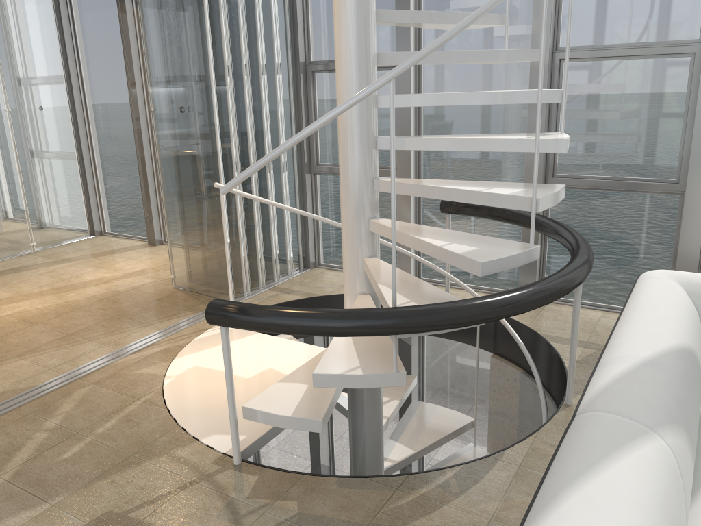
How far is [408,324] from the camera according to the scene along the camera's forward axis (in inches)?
82.9

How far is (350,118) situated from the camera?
2.92 metres

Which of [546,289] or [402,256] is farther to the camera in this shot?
[402,256]

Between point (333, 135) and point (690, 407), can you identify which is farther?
point (333, 135)

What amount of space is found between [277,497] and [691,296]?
1.70 meters

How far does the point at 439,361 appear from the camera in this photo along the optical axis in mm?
4788

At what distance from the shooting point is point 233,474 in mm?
2387

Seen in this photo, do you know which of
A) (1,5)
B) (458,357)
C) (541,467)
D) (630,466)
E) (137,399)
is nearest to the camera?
(630,466)

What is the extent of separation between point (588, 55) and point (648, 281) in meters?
1.85

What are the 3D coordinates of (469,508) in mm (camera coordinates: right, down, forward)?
(424, 872, 2157)

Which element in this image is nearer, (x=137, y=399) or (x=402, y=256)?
(x=137, y=399)

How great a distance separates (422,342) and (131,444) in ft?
8.80

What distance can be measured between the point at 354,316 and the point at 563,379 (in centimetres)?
162

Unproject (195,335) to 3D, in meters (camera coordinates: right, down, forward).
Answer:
(-0.95, 0.45, 3.74)

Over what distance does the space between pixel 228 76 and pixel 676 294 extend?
9.77 feet

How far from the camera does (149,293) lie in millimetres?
4541

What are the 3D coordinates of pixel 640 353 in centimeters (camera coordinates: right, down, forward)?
(81, 25, 169)

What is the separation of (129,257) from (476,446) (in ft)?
11.3

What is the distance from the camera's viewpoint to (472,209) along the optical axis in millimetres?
3893

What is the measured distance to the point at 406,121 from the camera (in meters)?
4.21

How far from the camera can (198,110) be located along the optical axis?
13.1ft

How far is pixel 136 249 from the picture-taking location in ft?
19.0

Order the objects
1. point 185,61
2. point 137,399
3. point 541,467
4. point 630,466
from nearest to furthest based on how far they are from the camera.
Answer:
point 630,466 → point 541,467 → point 137,399 → point 185,61
